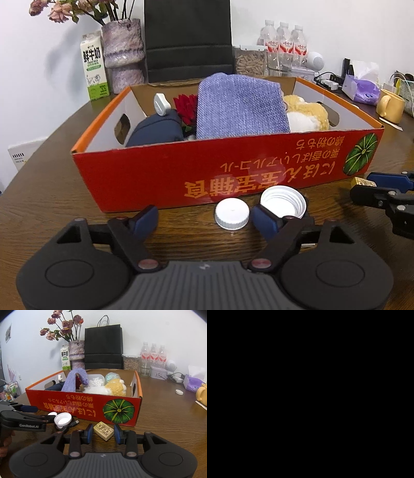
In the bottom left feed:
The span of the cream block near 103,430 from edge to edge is 2.3 cm.
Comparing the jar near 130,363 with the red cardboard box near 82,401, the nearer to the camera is the red cardboard box.
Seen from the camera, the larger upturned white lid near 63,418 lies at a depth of 19.6 cm.
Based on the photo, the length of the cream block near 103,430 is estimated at 3.3 cm.
